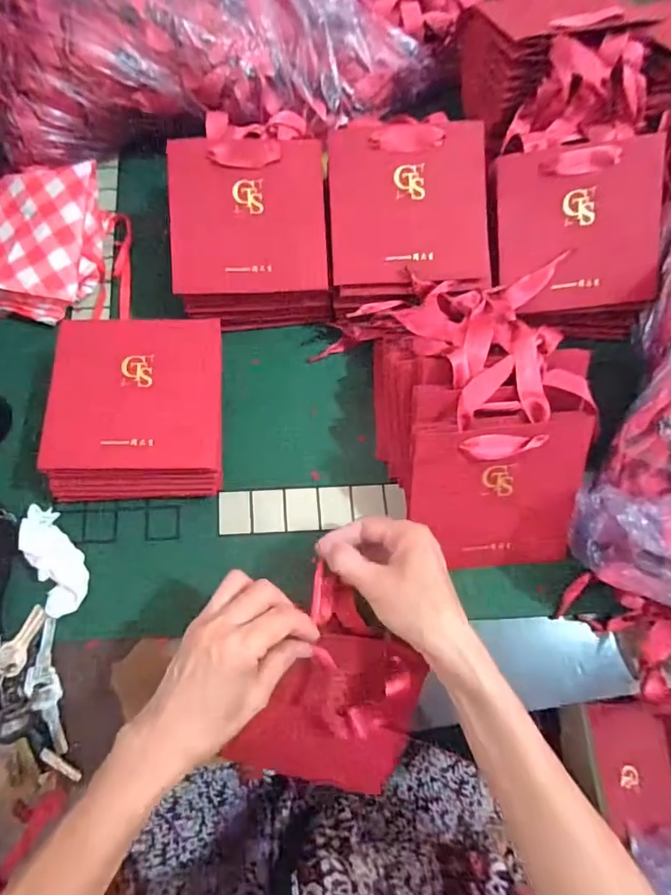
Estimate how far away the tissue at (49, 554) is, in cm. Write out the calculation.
Endpoints: (31, 504), (77, 611)
Real size ≈ 9.9 cm
Apparent size = √((77 - 31)² + (611 - 504)²) = 116 px
Focal length ≈ 510 px
Depth = focal length × real size / apparent size = 510 × 9.9 / 116 = 43.5 cm
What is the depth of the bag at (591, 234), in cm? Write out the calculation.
Endpoints: (584, 145), (583, 311)
Real size ≈ 15.2 cm
Apparent size = √((584 - 583)² + (311 - 145)²) = 166 px
Depth = focal length × real size / apparent size = 510 × 15.2 / 166 = 46.7 cm
